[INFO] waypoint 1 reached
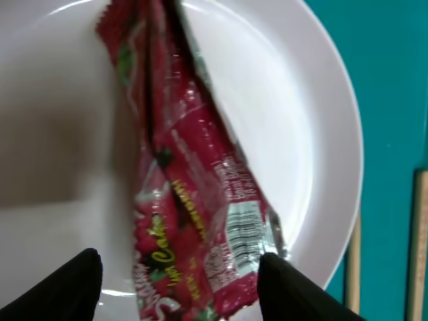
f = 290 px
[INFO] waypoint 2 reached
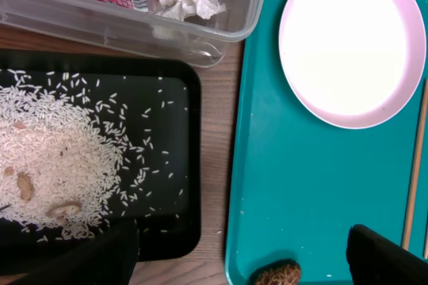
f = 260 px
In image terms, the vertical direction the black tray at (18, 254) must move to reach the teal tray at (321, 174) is up.
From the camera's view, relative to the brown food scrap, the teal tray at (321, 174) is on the right.
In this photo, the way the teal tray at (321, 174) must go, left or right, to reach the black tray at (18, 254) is left.
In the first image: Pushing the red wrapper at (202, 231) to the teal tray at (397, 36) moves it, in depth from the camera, farther
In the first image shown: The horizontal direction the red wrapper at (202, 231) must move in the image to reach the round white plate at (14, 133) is left.
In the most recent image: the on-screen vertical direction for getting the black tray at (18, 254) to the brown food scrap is up
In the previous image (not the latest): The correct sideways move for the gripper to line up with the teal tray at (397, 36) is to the right.
